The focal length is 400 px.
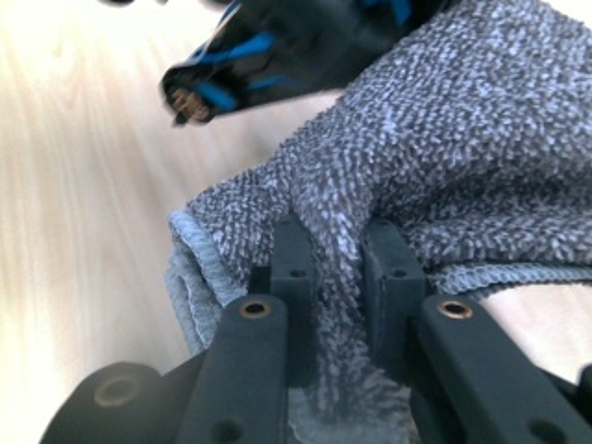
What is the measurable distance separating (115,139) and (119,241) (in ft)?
0.276

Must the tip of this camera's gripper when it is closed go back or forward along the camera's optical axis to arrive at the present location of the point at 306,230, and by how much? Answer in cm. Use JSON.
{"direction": "back", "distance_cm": 2.0}

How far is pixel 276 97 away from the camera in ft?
0.497

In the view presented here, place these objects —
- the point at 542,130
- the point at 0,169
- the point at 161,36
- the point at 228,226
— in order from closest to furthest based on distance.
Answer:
the point at 542,130
the point at 228,226
the point at 0,169
the point at 161,36

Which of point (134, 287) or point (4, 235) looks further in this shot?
point (4, 235)

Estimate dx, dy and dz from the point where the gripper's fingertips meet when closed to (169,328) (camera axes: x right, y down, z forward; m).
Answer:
(-0.070, 0.045, 0.080)

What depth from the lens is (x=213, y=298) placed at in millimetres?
102

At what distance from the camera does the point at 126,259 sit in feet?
0.714

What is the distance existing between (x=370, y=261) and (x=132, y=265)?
6.67 inches

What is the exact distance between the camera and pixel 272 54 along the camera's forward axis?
13.5 centimetres

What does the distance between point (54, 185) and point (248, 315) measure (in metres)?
0.242

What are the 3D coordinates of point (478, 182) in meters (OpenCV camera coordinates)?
(0.040, -0.009, 0.088)

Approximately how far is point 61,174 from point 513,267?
268 millimetres

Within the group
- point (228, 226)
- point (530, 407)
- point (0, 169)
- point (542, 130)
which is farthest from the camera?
point (0, 169)

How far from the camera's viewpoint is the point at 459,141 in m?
0.085

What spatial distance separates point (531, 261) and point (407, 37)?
0.060 metres

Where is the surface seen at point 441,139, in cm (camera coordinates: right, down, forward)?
(3.1, -1.8, 8.5)

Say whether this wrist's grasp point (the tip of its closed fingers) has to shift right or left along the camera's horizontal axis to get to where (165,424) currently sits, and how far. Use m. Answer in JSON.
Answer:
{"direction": "left", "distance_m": 0.027}

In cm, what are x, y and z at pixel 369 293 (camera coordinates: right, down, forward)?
(1.5, 1.5, 8.2)

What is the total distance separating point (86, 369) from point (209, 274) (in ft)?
0.433

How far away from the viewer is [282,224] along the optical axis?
0.095 metres

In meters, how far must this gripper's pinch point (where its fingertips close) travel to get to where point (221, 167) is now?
0.147

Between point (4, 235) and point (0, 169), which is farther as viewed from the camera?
point (0, 169)

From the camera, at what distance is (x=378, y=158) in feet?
0.287

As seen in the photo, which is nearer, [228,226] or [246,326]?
[246,326]

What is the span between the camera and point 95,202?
0.799ft

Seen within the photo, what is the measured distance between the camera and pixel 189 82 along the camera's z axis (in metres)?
0.162
